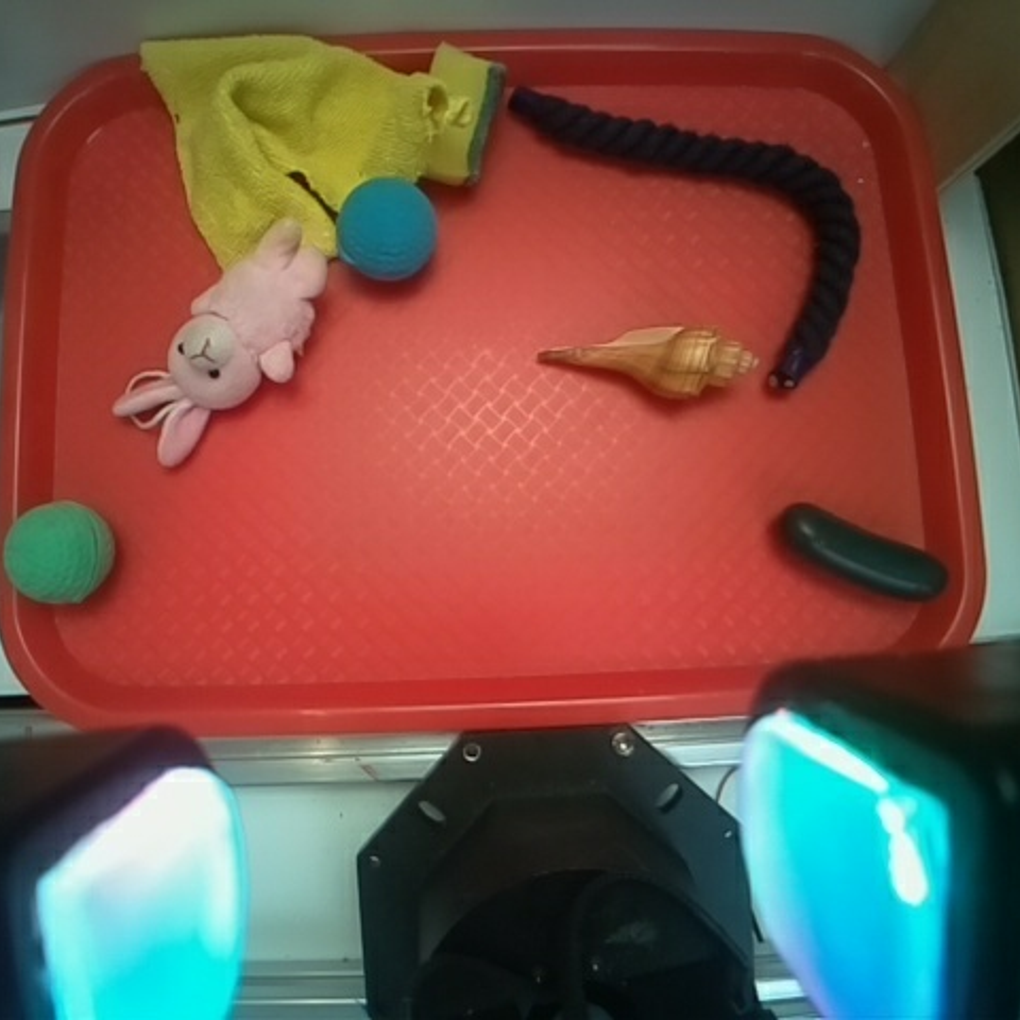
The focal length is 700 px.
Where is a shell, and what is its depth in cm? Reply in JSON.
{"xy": [670, 362], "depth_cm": 27.6}
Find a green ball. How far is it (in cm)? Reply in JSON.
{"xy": [60, 551], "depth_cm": 25.6}
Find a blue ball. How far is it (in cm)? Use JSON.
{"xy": [387, 226], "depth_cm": 26.7}
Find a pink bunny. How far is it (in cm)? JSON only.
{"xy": [230, 351], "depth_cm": 26.7}
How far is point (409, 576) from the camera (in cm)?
28.6
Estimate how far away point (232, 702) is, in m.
0.27
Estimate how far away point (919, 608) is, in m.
0.29
